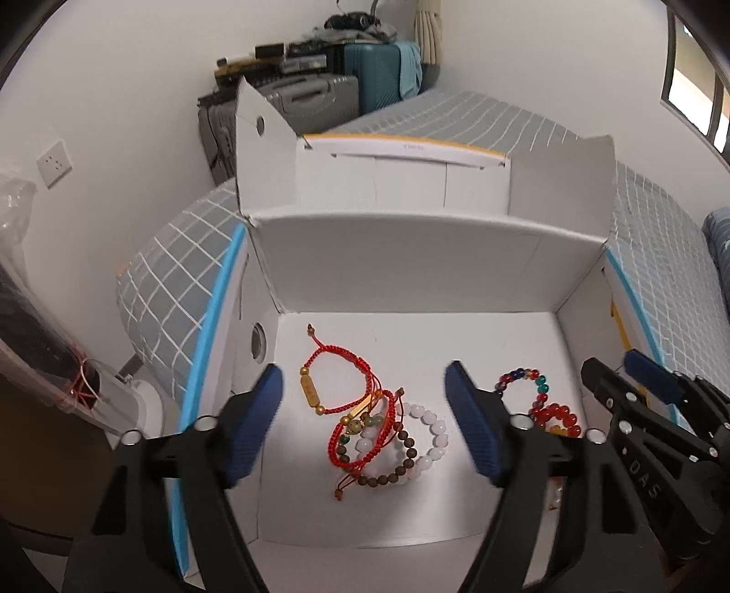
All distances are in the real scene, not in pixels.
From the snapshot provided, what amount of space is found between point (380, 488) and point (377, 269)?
179 mm

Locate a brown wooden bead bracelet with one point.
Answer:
[401,460]

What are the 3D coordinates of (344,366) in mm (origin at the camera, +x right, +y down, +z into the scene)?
(-17, 60, 247)

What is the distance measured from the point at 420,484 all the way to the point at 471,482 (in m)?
0.04

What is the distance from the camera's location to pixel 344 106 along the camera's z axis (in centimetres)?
69.6

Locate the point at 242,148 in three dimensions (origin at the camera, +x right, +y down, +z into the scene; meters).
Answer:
(-0.091, -0.114, 0.176)

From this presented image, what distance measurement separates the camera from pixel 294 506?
173mm

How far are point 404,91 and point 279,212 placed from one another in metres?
1.00

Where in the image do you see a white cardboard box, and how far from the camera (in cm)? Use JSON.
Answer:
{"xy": [410, 256], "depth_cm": 22.0}

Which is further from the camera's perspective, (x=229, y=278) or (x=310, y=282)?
(x=310, y=282)

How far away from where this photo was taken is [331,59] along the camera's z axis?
0.66 meters

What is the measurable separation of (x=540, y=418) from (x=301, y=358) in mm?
233

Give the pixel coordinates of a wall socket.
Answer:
(54, 164)

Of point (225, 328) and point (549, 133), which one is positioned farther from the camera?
point (549, 133)

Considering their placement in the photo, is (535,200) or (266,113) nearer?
(266,113)

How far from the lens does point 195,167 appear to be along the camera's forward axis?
66.7 cm

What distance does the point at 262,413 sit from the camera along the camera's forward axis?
3.54 inches

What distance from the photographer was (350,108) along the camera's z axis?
72.1cm

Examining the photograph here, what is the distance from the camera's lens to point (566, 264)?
0.731 ft

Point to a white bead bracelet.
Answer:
(434, 433)

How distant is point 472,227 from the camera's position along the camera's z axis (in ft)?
0.64
